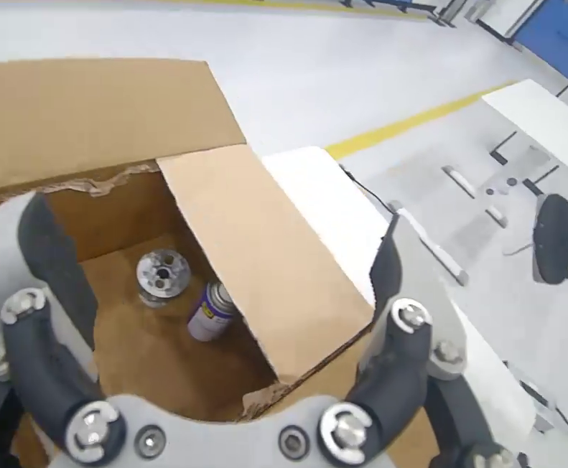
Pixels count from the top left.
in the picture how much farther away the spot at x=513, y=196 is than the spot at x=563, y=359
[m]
0.71 m

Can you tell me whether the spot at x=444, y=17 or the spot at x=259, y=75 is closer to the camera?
the spot at x=259, y=75

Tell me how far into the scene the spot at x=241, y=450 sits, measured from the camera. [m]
0.06 m

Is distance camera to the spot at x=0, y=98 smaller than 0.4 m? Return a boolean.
true

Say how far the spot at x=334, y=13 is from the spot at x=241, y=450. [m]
3.81 m

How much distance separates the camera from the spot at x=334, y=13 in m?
3.18 m

